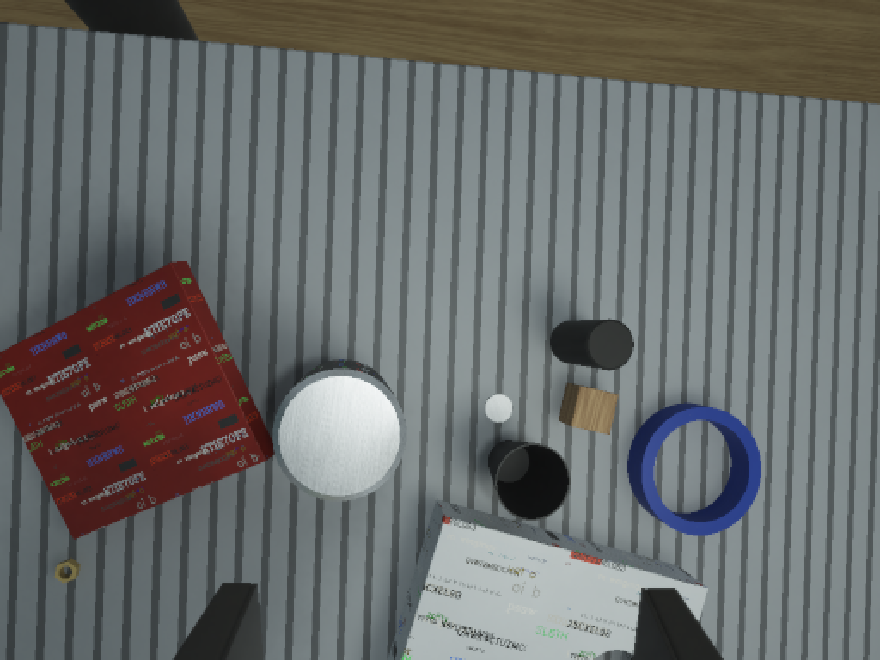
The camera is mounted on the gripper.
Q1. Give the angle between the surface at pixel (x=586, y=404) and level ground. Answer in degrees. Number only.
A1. 1

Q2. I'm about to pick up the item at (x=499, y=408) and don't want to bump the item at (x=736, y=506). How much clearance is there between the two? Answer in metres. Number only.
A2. 0.098

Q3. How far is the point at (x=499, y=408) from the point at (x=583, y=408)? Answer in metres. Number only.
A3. 0.061

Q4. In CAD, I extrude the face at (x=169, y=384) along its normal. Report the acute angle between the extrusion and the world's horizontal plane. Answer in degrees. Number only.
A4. 68

